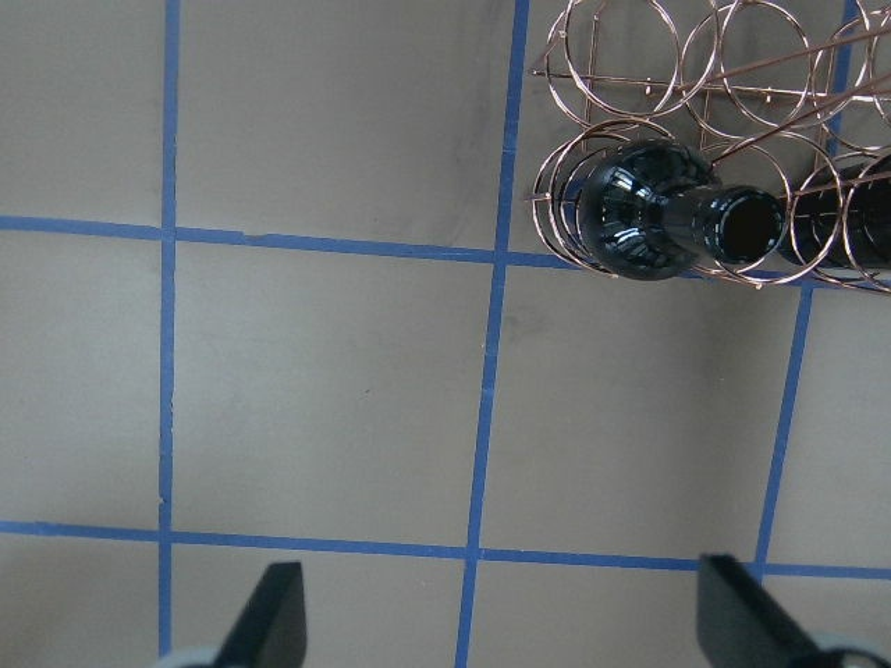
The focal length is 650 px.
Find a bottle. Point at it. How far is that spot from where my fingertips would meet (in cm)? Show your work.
Where the fingertips would meet: pixel (496, 569), depth ≈ 16.0 cm
Bottle: pixel (657, 212), depth ≈ 29.0 cm
Forward = object depth − fingertip depth = 29.0 − 16.0 = 13.0 cm
Right of the fingertips ≈ 8.2 cm
Down from the fingertips ≈ -11.4 cm
Straight-line distance = √(forward² + right² + down²) = √(13.0² + 8.2² + (-11.4)²) = 19.1 cm
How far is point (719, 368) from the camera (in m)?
0.503
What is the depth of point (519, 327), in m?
0.493
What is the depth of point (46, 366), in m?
0.487
